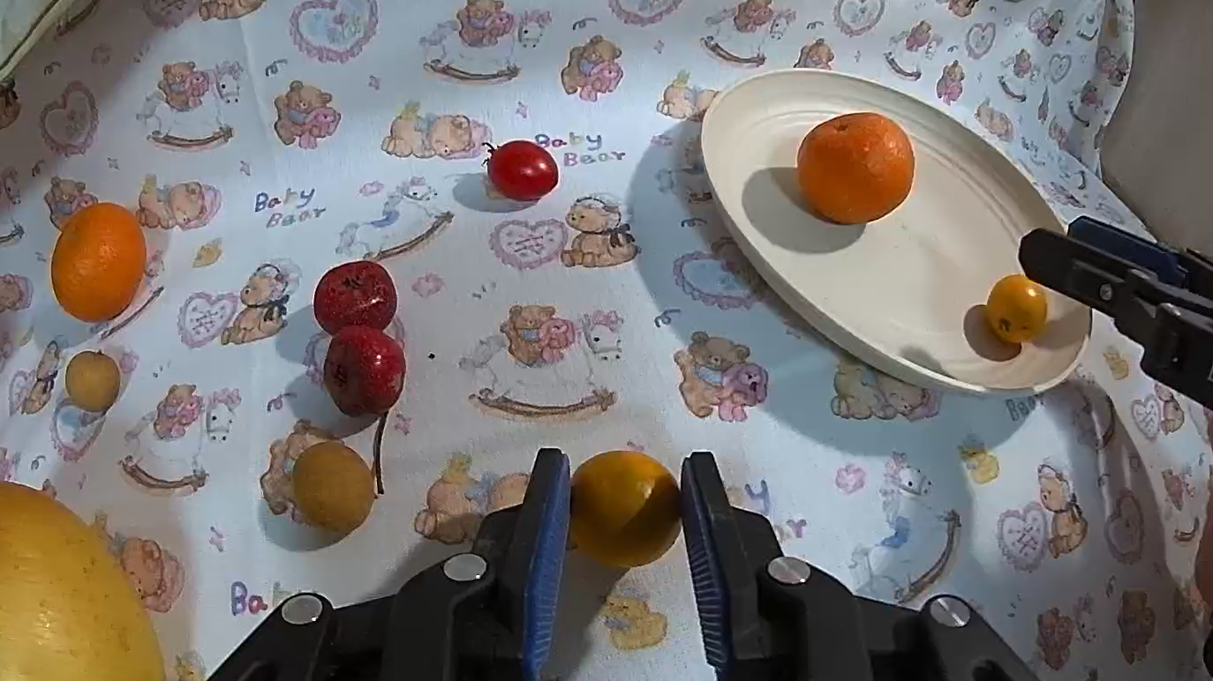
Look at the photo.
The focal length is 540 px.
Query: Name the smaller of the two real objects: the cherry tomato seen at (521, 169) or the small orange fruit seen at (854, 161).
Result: cherry tomato
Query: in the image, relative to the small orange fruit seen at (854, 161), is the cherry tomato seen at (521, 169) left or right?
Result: left
